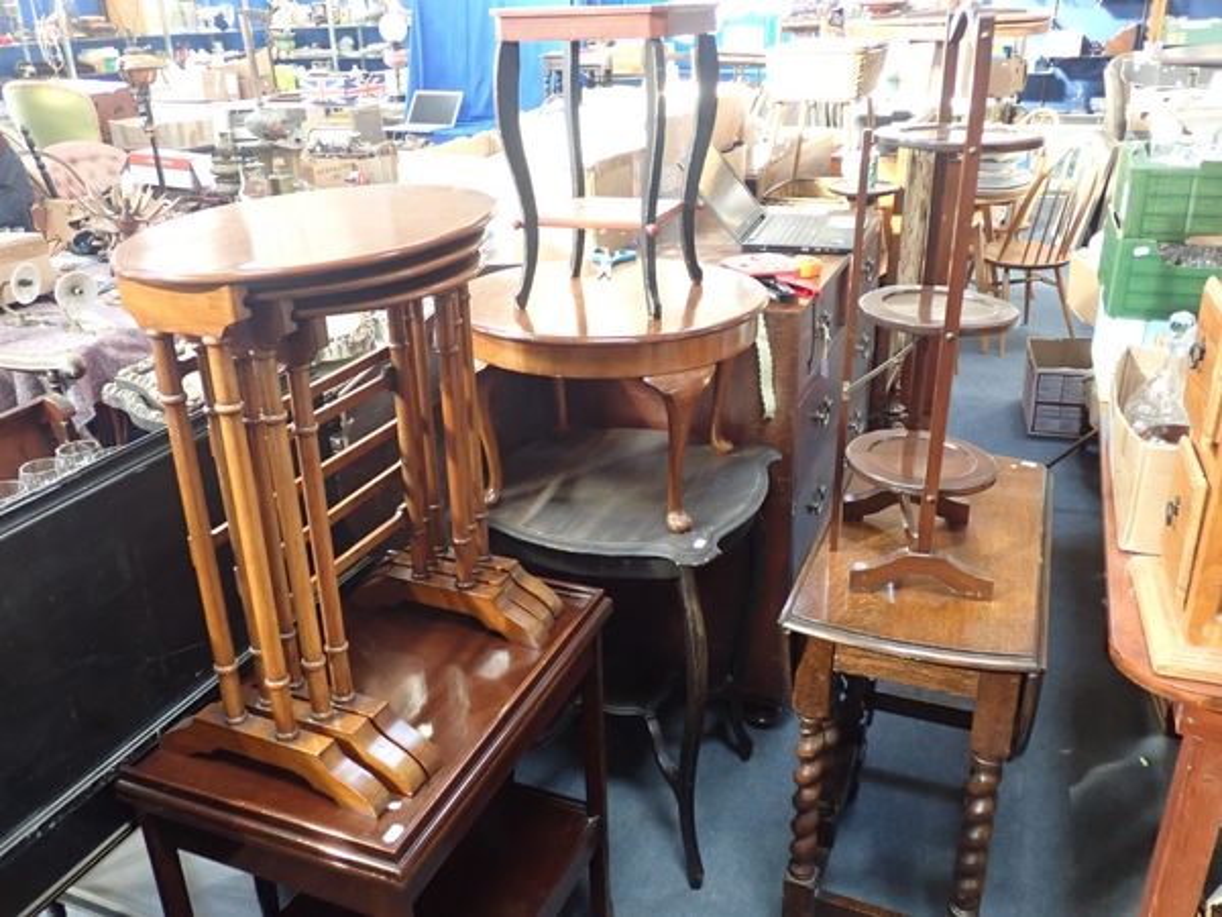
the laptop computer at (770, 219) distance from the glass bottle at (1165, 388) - 1.2 m
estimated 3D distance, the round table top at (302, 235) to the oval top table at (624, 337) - 0.6 m
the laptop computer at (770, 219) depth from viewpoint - 3.5 m
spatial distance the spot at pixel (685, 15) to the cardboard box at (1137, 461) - 0.9 m
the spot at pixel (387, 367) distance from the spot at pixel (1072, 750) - 1.6 m
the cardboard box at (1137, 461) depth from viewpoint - 2.3 m
